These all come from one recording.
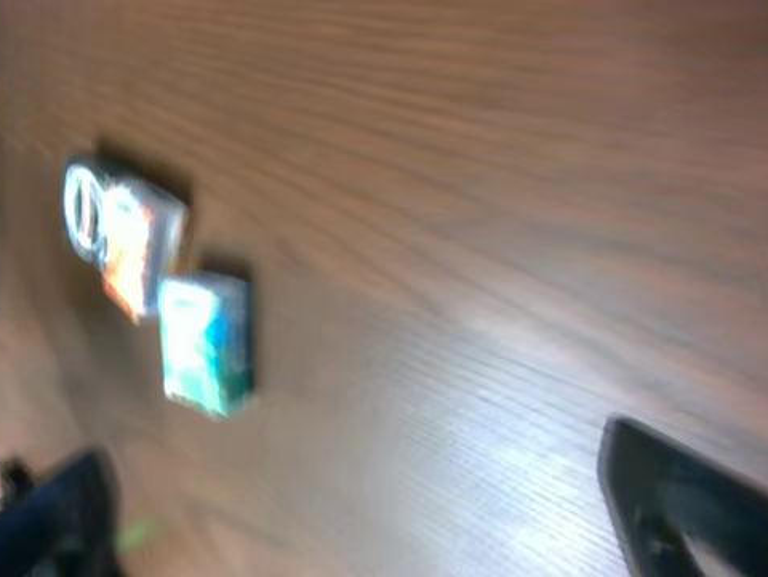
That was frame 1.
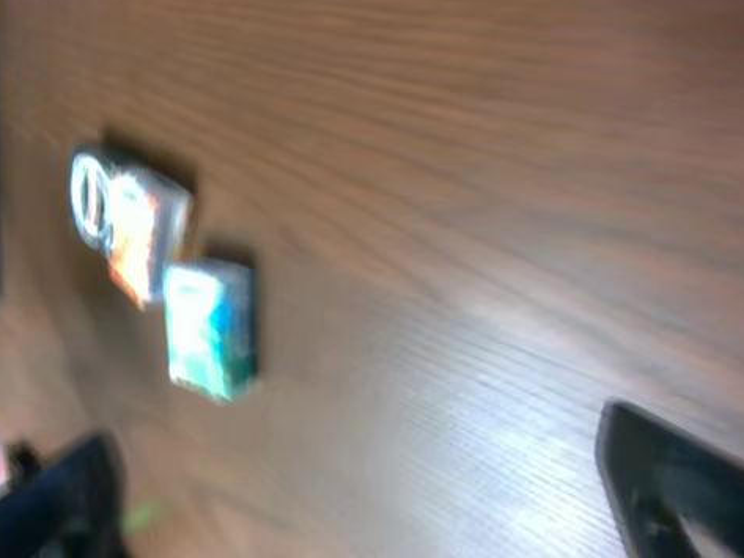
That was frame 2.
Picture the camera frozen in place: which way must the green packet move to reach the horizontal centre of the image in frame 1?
Right.

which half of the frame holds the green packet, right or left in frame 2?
Left.

